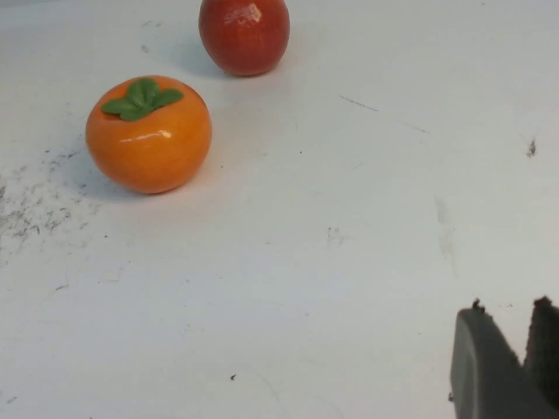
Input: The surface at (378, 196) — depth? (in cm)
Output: 34.0 centimetres
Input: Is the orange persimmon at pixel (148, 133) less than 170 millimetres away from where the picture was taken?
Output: No
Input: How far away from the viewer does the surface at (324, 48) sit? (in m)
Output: 0.515 metres
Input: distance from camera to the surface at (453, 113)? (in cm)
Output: 39.9 centimetres
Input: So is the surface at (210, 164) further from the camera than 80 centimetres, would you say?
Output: No
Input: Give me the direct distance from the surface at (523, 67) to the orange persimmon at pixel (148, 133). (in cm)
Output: 30.8 centimetres
